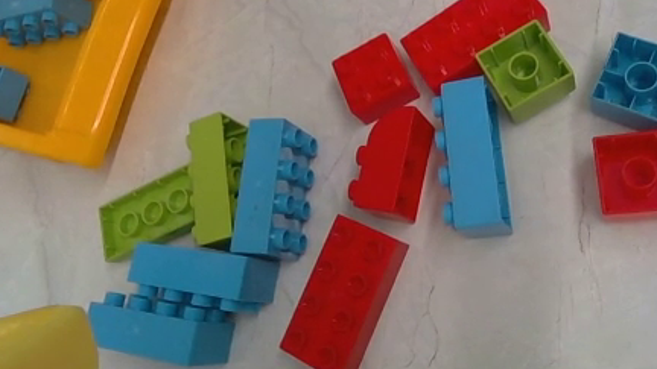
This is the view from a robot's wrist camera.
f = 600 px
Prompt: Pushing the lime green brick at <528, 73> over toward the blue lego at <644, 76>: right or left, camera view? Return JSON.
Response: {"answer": "right"}

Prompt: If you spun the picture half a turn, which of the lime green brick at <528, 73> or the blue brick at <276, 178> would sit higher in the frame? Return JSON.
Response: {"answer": "the blue brick"}

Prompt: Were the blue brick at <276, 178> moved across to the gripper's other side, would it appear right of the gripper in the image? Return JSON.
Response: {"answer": "yes"}

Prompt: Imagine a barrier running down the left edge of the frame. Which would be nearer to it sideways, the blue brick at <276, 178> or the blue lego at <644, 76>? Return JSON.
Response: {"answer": "the blue brick"}

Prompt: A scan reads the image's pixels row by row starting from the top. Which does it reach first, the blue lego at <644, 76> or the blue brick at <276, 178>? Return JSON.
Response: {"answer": "the blue lego"}

